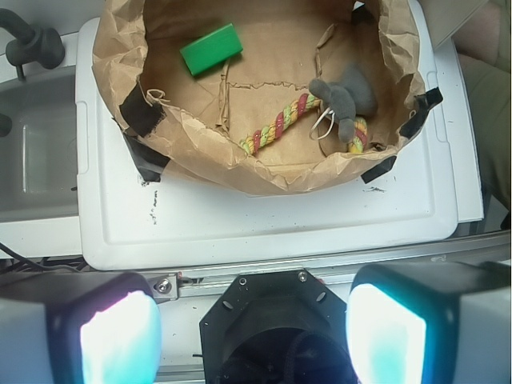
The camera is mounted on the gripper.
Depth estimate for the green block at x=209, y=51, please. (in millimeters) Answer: Its depth is about 265 mm.
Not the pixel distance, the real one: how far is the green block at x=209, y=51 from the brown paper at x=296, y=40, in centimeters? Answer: About 9.8 cm apart.
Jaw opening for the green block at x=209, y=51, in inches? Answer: Best guess: 1.1 in.
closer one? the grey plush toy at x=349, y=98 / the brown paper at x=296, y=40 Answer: It's the grey plush toy.
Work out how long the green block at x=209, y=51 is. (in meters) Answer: Probably 0.059 m.
